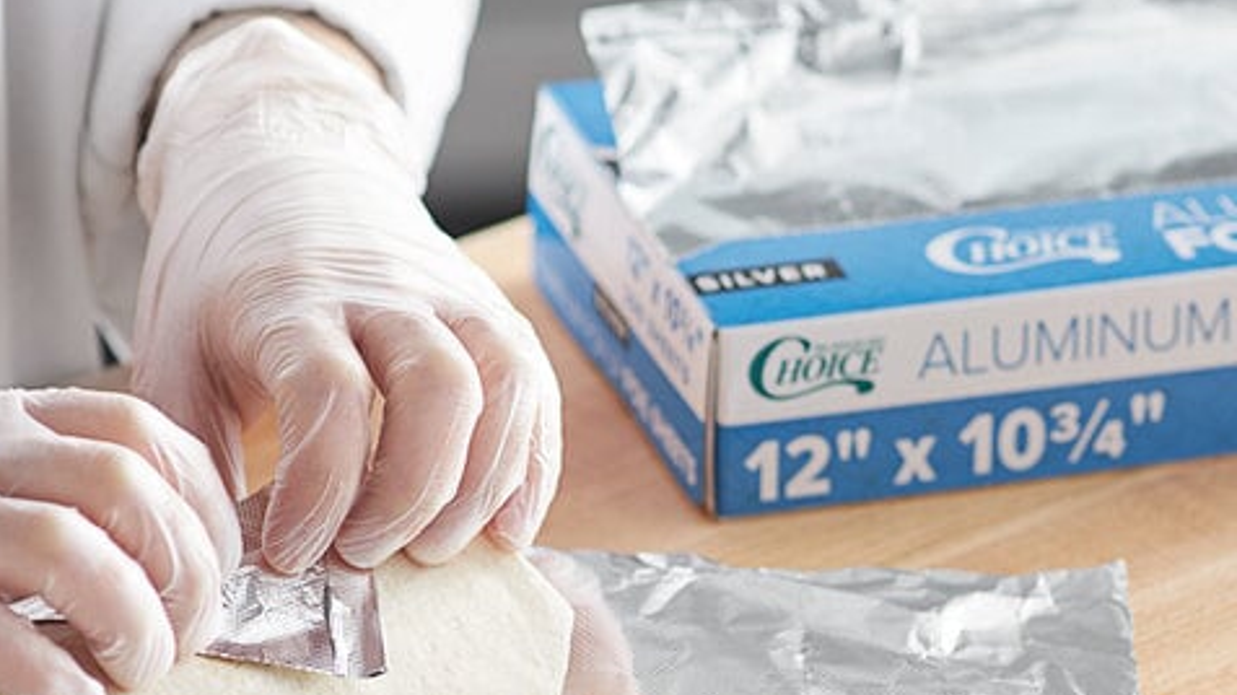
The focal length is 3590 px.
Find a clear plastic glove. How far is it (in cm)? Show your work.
Location: (333, 309)
Edges: (193, 50), (457, 548)
Size in the image = sqrt((457 - 193)^2 + (548 - 50)^2) = 564 px
Physical size: about 13.1 cm
Distance from the camera = focal length * physical size / size in the image = 3590 * 13.1 / 564 = 83.4 cm
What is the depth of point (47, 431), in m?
0.760
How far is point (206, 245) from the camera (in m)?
0.871
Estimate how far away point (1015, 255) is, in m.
0.926
